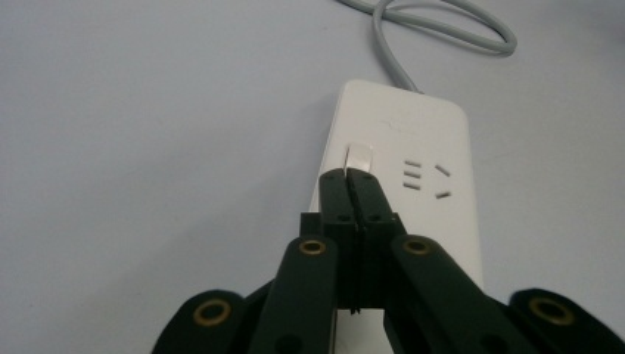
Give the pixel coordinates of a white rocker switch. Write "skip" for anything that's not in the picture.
(358,157)
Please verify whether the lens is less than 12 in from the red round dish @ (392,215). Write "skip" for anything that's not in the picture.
skip
